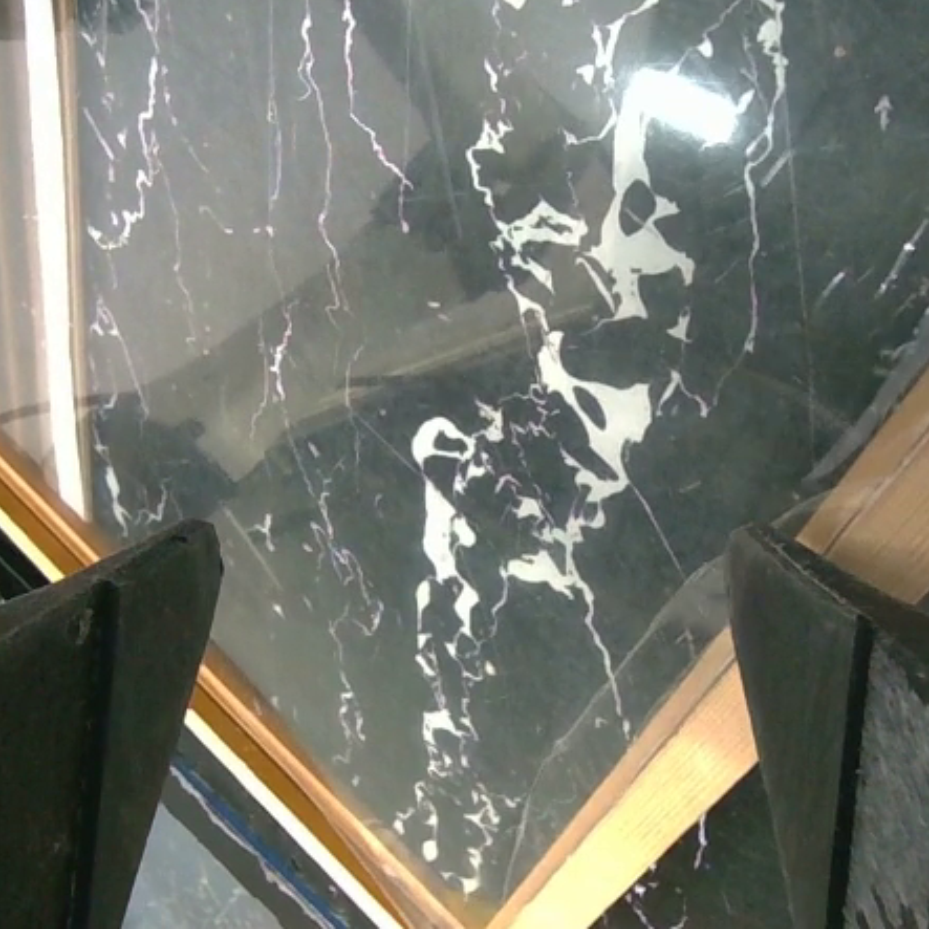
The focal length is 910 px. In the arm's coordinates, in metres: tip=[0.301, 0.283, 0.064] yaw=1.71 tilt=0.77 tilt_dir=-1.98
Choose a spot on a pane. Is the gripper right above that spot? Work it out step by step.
Pane: pixel (548, 206)
Spot straight below the gripper: (624, 434)
Error right in the image ≈ -0.018 m
Error up in the image ≈ 0.043 m
Image right, in the arm's axes = (cos(yaw), sin(yaw)) = (cos(1.71), sin(1.71)) = (-0.139, 0.990)
Image up, in the arm's axes = (-sin(yaw), cos(yaw)) = (-0.990, -0.139)
Move = error right · image right + error up · image up = -0.018 · (-0.139, 0.990) + 0.043 · (-0.990, -0.139) = (-0.040, -0.024) m
Target = tip + move = (0.301, 0.283) + (-0.040, -0.024) = (0.261, 0.259) m
Length of the move = √((-0.040)² + (-0.024)²) = 0.047 m
Lined up (within 0.02 m)? 0.047 ≥ 0.02, so no
